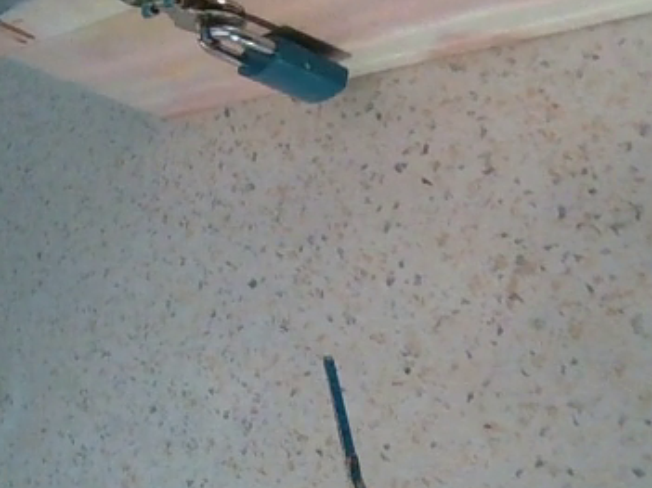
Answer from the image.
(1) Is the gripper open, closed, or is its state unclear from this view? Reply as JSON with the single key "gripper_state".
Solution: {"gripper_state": "unclear"}
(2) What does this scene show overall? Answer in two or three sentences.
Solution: A blue padlock with a metal shackle hangs from a metal fitting on a pale, wood-like object at the top of the view. Below it is a mostly empty, light-coloured surface with small flecks. A thin, dark bluish strip extends up from the bottom edge.
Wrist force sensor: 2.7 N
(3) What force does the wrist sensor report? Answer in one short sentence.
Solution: The wrist sensor reports 2.7 N.
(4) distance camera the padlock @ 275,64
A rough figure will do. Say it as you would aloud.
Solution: Eight inches
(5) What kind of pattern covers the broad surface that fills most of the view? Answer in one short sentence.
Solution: It is speckled with small brown, tan and grey flecks.
